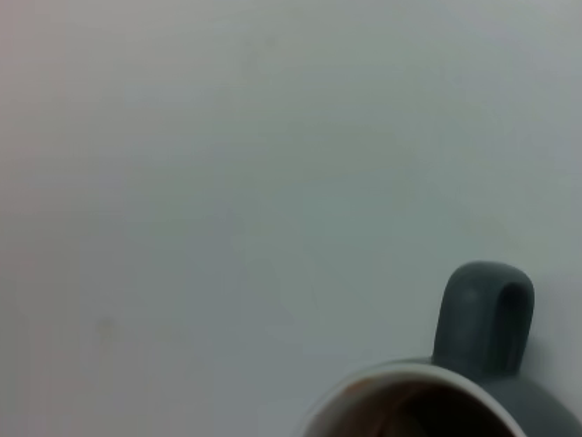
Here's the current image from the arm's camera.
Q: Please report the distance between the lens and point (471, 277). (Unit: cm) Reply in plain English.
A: I'd estimate 25.8 cm.
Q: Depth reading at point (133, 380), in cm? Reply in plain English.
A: 38.3 cm or so.
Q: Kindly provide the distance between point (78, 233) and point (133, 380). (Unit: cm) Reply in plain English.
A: roughly 8.0 cm
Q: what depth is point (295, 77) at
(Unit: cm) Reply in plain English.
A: Depth: 38.3 cm.
